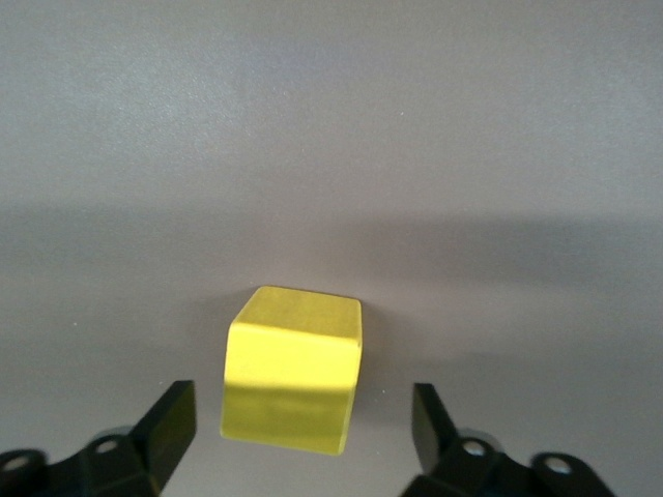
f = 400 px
> Tell me how far it is between the spot at (194, 445) and the spot at (267, 370).
[a] 10.3cm
[b] 16.7cm
[a] 10.3cm
> How much is the distance from the spot at (353, 25) to the spot at (194, 328)?
[a] 15.9cm
[b] 30.4cm
[a] 15.9cm
> Looking at this photo, what's the depth of the spot at (194, 328)?
[a] 41.1cm
[b] 84.1cm
[c] 20.1cm
[c] 20.1cm
> What's the depth to the spot at (267, 370)?
[a] 23.5cm
[b] 57.5cm
[c] 36.7cm
[d] 15.0cm
[d] 15.0cm
> I need the actual distance from the spot at (629, 376) to the spot at (568, 392), not the on-screen one.
[a] 4.4cm
[b] 2.9cm
[b] 2.9cm
